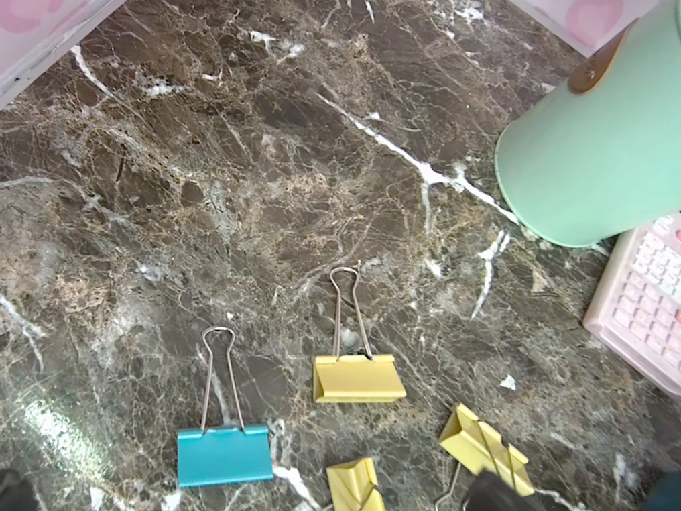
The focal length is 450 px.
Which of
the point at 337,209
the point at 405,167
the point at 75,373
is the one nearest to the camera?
the point at 75,373

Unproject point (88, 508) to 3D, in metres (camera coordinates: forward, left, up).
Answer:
(0.219, 0.133, -0.125)

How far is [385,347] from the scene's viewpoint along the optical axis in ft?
0.999

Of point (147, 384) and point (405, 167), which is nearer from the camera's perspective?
point (147, 384)

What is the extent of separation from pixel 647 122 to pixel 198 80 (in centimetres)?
27.0

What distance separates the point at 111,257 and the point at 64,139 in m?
0.084

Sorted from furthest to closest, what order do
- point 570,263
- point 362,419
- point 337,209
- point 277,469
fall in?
point 570,263 > point 337,209 > point 362,419 > point 277,469

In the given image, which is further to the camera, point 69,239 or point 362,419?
point 362,419

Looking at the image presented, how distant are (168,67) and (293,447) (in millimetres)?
255

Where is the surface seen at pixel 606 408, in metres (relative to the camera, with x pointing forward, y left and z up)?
(0.348, -0.170, -0.094)

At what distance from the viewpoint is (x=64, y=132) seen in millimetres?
265

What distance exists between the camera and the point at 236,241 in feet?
0.945

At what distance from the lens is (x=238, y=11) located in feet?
1.114

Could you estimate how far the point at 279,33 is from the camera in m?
0.347

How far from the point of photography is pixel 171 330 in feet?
0.847

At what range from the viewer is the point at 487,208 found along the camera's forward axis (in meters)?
0.363

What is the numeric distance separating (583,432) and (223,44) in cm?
35.3

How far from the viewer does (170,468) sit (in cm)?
23.9

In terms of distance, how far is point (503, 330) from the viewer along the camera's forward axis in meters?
0.338

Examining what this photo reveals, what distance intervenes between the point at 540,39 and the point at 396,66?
0.148m

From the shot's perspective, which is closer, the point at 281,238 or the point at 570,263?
the point at 281,238

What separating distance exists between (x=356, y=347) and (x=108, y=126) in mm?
215

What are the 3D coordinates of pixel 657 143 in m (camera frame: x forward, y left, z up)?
(0.282, -0.164, 0.057)
